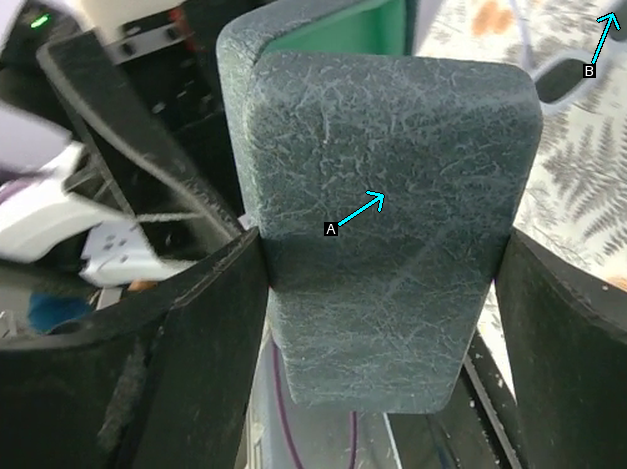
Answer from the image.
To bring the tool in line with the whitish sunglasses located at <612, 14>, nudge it right.
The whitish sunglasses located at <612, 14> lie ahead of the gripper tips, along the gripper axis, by 22 centimetres.
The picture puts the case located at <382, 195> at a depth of 12 centimetres.
